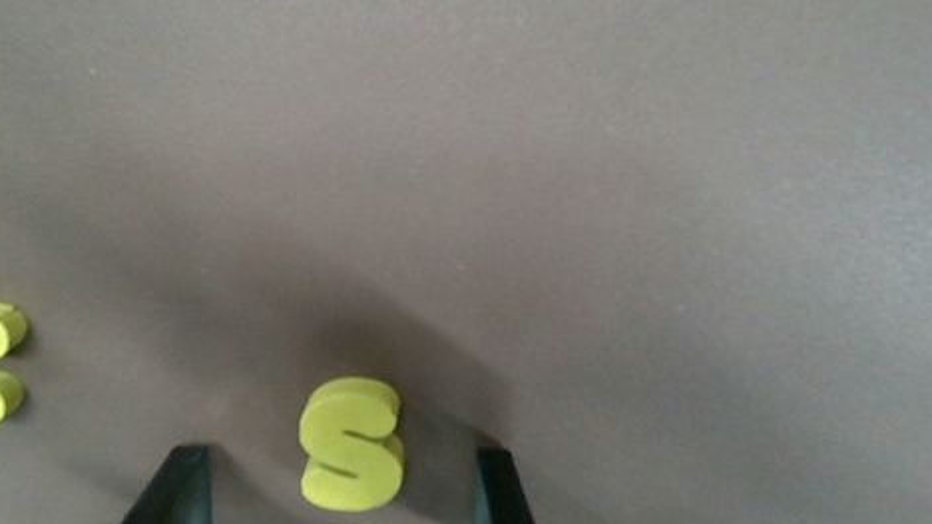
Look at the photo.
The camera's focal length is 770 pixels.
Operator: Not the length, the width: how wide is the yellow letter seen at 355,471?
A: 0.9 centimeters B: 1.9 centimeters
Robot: B
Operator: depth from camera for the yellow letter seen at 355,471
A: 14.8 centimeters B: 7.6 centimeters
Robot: A
